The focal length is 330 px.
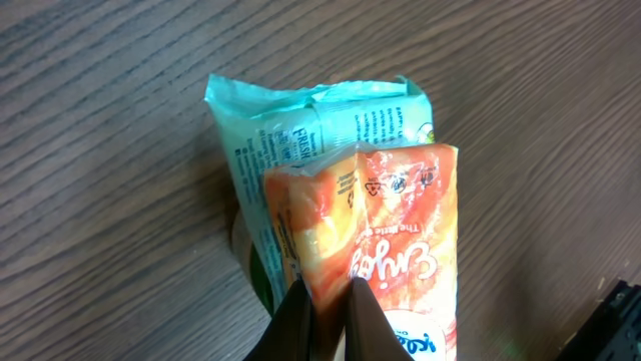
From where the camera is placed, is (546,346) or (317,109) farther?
(546,346)

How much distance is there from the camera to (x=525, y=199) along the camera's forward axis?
0.31m

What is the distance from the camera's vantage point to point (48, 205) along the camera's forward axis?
6.46 inches

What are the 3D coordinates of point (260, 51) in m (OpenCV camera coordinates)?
(-0.037, -0.079, 0.199)

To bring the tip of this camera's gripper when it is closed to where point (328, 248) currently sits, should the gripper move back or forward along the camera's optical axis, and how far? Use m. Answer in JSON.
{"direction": "back", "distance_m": 0.017}

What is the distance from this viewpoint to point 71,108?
0.539ft

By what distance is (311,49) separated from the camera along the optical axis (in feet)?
0.69

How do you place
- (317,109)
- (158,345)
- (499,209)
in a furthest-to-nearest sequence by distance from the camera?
1. (499,209)
2. (158,345)
3. (317,109)

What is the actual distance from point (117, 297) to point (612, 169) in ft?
1.57

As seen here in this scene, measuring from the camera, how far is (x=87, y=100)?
16.7cm

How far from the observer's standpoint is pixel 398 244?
0.09m

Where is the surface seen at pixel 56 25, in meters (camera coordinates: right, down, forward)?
(-0.131, -0.077, 0.159)

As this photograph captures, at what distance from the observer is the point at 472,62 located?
267 millimetres

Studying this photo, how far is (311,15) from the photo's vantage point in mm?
210

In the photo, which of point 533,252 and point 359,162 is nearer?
point 359,162

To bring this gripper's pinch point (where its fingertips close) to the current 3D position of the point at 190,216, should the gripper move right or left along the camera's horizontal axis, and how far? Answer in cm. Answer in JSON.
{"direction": "left", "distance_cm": 7.6}

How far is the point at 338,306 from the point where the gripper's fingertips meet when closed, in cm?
1.5

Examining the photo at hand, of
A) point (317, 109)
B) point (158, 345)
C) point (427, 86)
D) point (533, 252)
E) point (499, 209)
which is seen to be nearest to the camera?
point (317, 109)

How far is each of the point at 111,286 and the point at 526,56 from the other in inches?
14.34

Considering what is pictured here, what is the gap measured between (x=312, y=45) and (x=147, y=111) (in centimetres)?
10.8

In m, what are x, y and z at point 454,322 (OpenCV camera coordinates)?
(0.044, 0.047, 0.107)

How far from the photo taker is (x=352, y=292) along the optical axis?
8.0 cm

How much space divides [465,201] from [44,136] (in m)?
0.29

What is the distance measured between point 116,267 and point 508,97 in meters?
0.32

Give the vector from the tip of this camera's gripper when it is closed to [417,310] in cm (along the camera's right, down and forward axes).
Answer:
(3.1, 0.6, 0.5)

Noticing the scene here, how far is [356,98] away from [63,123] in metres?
0.15

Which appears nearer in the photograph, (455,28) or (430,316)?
(430,316)
